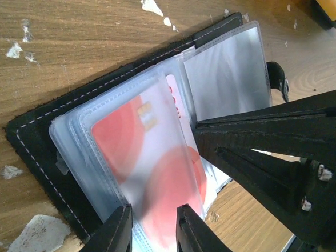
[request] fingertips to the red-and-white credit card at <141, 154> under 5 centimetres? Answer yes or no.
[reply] Yes.
